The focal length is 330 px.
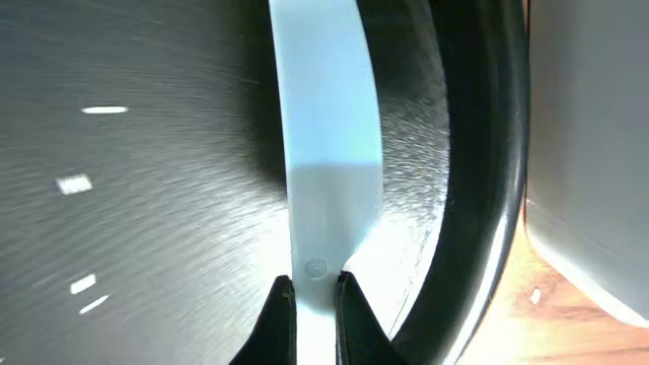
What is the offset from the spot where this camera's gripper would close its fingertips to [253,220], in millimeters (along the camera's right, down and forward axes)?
(-26, -20, 31)

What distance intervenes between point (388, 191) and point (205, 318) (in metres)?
0.098

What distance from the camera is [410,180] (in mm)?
114

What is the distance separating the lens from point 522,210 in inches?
4.80

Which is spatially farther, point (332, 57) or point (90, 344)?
point (90, 344)

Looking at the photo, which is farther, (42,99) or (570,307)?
(570,307)

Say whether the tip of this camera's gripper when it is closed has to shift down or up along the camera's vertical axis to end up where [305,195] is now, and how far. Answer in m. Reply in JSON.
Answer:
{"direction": "up", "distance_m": 0.031}

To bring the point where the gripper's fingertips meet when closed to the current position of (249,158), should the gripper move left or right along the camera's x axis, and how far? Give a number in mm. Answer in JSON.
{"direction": "left", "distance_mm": 25}

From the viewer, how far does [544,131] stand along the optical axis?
103 mm

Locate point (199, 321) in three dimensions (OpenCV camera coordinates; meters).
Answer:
(-0.054, 0.062, 0.145)

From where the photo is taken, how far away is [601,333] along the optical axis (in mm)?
139

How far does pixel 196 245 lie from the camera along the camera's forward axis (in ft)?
0.430

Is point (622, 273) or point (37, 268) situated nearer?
point (622, 273)

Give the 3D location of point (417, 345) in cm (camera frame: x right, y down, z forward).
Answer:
(3.5, 6.1, 12.1)

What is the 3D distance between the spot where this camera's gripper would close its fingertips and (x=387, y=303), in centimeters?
4.6

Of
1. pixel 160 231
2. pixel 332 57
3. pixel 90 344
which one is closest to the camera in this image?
pixel 332 57

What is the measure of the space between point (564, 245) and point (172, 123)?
13.6 centimetres

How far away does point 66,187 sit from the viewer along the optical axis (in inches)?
4.97

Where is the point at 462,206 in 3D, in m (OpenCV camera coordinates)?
(0.047, 0.008, 0.108)

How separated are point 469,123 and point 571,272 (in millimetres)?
59

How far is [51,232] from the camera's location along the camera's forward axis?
0.439 ft

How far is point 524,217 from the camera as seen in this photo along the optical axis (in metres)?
0.123

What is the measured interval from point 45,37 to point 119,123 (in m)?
0.034

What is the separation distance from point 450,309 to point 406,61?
8.4cm

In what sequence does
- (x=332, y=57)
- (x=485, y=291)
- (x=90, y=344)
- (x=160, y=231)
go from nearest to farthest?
(x=332, y=57) → (x=485, y=291) → (x=160, y=231) → (x=90, y=344)

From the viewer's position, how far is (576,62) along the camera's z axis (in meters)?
0.085

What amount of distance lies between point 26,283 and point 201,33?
136 millimetres
